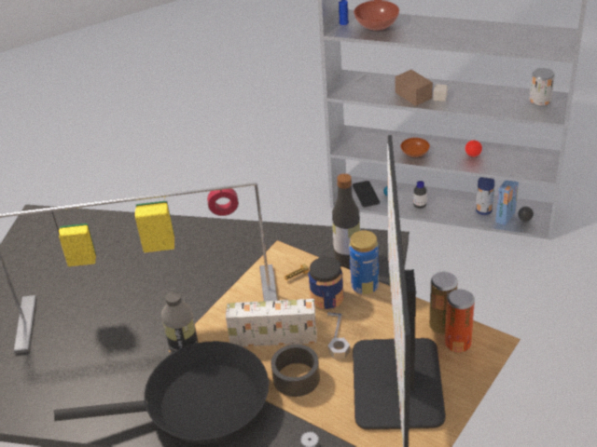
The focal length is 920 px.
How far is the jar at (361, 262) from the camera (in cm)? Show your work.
Actual span: about 5.8 cm
Edge pixels: (350, 262), (378, 262)
Span in pixels = 378 - 350 = 28 px
Distance = focal length * actual span / span in pixels = 920 * 5.8 / 28 = 190.6 cm
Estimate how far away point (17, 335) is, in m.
1.944
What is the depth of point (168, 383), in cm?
182.0
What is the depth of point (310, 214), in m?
3.578
